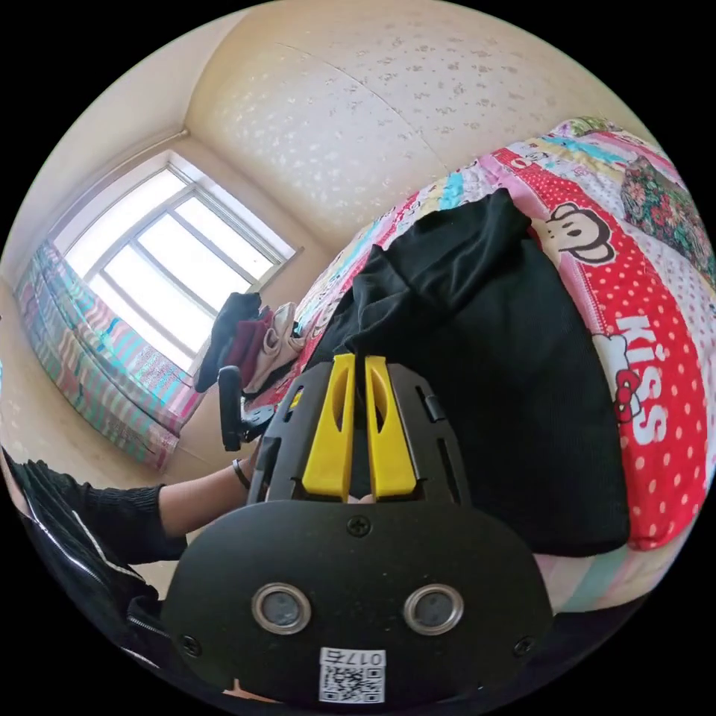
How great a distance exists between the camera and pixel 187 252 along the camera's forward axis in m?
1.449

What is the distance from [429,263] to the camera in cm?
41.9

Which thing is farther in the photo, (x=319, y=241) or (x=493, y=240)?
(x=319, y=241)

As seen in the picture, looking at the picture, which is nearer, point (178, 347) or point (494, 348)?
point (494, 348)

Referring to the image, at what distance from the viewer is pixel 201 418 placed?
136.5 centimetres

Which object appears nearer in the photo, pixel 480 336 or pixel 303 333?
pixel 480 336

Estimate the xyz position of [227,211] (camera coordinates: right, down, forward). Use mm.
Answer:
(-1428, -1677, 1633)

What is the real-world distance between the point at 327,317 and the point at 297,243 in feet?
5.634

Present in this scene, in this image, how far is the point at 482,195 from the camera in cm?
49.9

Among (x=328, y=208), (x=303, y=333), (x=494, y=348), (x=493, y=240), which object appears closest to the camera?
(x=494, y=348)

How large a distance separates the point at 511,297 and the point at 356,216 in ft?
6.477

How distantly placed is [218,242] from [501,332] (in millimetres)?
2520

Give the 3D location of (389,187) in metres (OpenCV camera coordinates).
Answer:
(0.249, -1.436, 1.315)

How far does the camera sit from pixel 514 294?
0.216 metres

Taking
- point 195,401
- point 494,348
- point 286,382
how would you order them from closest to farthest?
1. point 494,348
2. point 286,382
3. point 195,401

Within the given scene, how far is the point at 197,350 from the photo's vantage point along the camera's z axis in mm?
1509

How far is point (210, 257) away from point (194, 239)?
1.006ft

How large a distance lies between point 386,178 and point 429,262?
150.3 cm

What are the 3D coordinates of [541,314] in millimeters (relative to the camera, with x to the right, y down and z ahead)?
(198, -56, 170)

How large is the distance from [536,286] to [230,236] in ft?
8.478

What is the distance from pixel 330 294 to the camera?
0.955 metres

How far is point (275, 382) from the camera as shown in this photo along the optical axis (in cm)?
68.3

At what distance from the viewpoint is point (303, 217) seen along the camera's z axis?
73.90 inches
